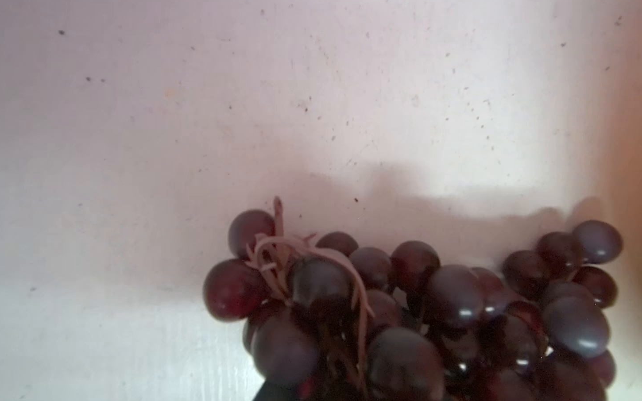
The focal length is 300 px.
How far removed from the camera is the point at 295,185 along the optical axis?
0.383 ft

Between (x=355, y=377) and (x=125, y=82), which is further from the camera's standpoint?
(x=125, y=82)

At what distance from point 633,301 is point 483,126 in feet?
0.376

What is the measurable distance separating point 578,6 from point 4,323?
249 mm

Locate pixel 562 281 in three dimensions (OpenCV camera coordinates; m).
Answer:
(0.092, 0.029, 0.105)

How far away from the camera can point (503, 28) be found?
0.376 ft

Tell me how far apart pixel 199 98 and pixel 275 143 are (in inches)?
1.18

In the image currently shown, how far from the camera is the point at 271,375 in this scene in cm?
7.2

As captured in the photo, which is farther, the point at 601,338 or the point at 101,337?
the point at 101,337

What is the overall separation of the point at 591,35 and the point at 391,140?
0.096 m

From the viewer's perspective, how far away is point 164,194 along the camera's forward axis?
115 millimetres

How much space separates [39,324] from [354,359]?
0.384ft

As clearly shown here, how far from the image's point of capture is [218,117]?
4.43 inches

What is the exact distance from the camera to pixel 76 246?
0.114m

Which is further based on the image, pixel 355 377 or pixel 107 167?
pixel 107 167

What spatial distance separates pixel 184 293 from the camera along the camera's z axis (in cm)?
11.9

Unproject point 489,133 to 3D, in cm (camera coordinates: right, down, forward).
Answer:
(7.0, -2.6, 11.8)

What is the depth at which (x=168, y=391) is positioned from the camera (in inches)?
4.85

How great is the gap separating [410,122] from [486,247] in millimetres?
61

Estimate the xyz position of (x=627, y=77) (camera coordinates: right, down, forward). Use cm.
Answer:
(13.3, -5.0, 11.9)

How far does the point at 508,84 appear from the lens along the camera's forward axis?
0.117m
